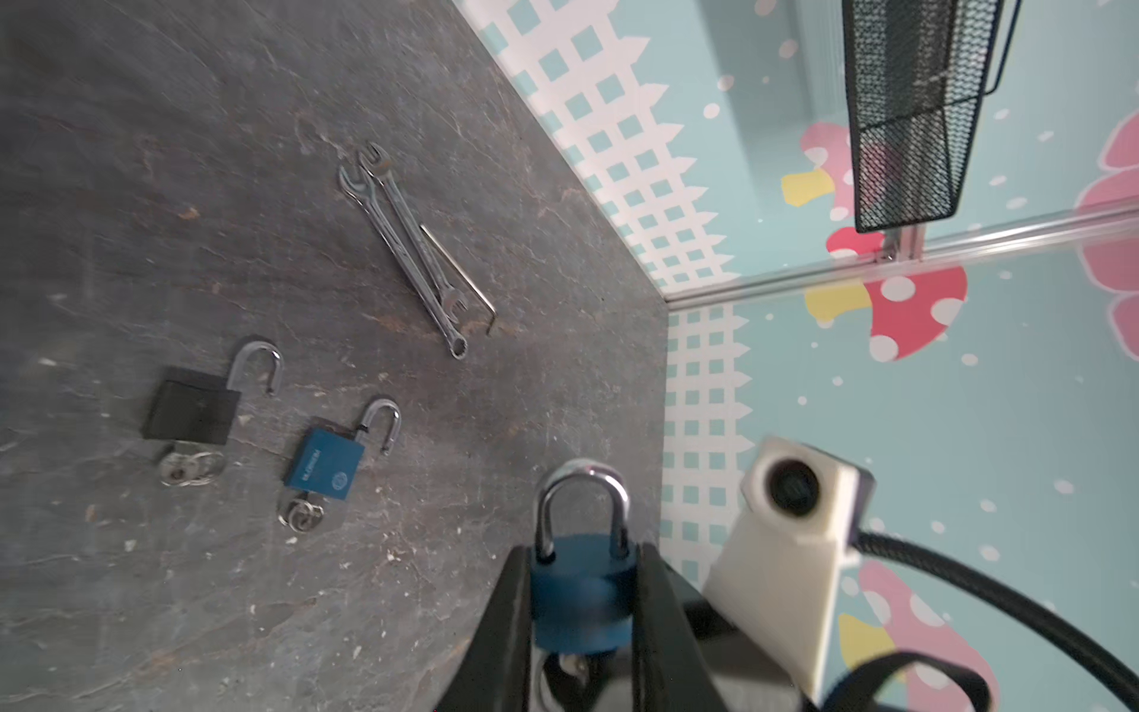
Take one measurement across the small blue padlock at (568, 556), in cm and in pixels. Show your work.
True size ~ 2.3 cm
Endpoints: (531, 556), (636, 556)
Apparent size = 636 - 531 = 105 px
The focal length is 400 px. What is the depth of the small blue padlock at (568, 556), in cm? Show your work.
Depth = focal length * true size / apparent size = 400 * 2.3 / 105 = 8.8 cm
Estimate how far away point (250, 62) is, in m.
0.257
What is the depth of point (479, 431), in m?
0.384
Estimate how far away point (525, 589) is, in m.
0.078
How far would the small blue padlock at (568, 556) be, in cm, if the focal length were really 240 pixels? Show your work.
Depth = focal length * true size / apparent size = 240 * 2.3 / 105 = 5.3 cm
